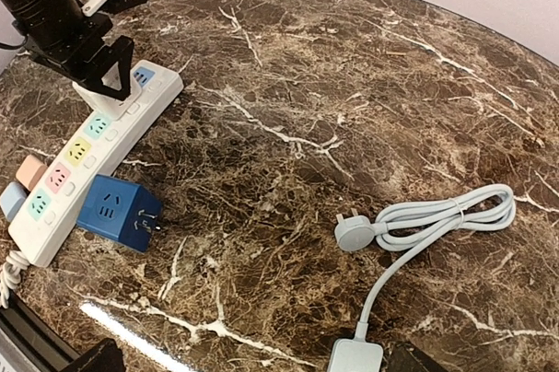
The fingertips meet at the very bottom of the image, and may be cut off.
fingertips to the blue plug seen at (x=120, y=211) along approach axis: 187 millimeters.
L/R of the power strip seen at (x=41, y=225) w.r.t. gripper: Left.
TCP lateral offset to the blue plug seen at (x=120, y=211): 129 millimeters to the left.
